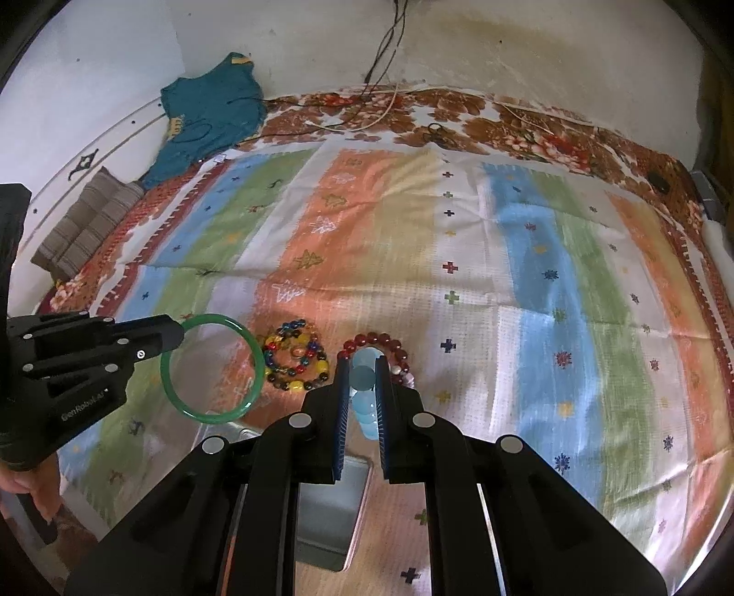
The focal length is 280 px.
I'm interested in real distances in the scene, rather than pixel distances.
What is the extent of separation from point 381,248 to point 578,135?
2.467 feet

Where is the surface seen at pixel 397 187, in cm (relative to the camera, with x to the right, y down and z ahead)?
(5.4, -19.6, 46.1)

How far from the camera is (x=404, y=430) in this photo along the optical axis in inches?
3.03

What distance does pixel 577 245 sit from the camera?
1.181 feet

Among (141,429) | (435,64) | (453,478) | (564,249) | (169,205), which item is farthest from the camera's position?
(435,64)

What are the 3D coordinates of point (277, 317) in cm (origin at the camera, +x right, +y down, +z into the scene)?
(-10.6, 2.0, 32.4)

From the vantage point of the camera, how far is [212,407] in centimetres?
24.9

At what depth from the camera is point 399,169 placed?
492 mm

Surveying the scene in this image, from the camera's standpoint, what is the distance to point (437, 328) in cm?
29.7

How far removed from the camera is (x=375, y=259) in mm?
359

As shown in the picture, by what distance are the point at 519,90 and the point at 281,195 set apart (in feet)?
2.635

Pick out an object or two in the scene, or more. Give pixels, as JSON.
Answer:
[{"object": "multicoloured bead strands", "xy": [296, 360]}, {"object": "dark red bead bracelet", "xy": [380, 344]}]

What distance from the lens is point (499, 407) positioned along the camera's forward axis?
238 millimetres

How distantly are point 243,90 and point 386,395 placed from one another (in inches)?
43.54

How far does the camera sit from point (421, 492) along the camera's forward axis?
7.71 inches

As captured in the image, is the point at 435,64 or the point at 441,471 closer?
the point at 441,471

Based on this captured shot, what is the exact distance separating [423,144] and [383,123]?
154mm

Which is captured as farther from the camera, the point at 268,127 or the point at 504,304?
the point at 268,127
